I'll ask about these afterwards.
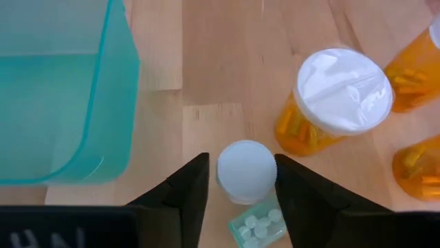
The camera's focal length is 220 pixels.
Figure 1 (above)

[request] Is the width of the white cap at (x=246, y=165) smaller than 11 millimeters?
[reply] No
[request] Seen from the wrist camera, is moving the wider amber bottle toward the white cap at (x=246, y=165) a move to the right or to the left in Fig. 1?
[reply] Left
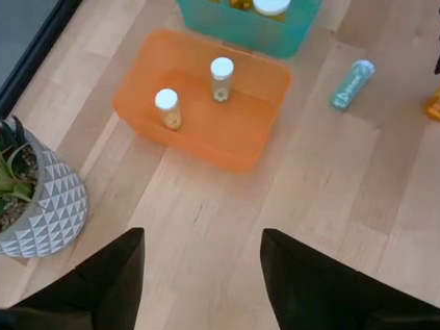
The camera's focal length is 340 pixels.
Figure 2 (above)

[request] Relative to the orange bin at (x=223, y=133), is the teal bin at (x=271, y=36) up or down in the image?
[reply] Up
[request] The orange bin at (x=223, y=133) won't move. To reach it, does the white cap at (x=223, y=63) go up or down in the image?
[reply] Down
